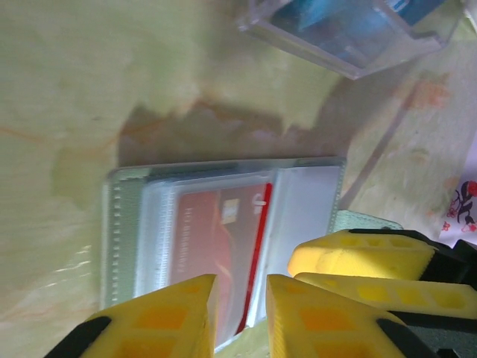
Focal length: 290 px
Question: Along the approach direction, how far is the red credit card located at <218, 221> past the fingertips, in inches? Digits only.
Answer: 1.2

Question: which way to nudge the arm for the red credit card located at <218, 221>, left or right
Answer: left

